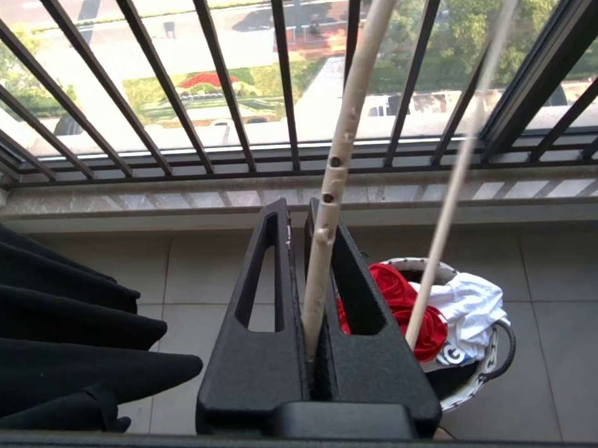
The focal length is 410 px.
Tell me the distance from the viewpoint to the basket near (485, 366). I need it in centimeters.
97.1 cm
whats closer to the camera the spot at (567, 123) or the spot at (10, 183)
the spot at (567, 123)
What distance is the spot at (584, 157) from the camera at? I need it in centimeters.
114.0 cm
Work out how far the spot at (589, 189) is from the camera's viewpoint. I need it in centimeters.
117.1 cm
